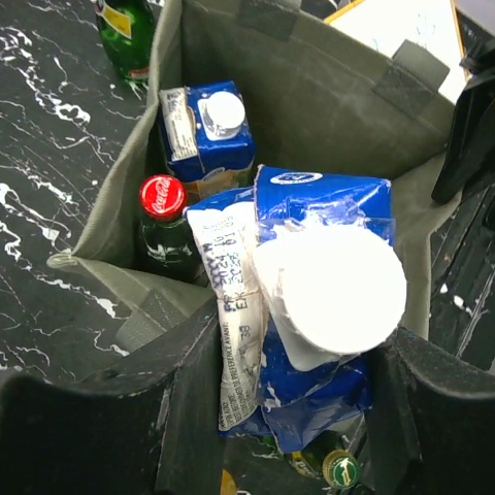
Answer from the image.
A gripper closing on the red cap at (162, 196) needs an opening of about 2.6 cm.
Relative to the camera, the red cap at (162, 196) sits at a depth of 23.4 cm.
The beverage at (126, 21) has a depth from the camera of 43.5 cm.
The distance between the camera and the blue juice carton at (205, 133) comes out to 30.5 cm.
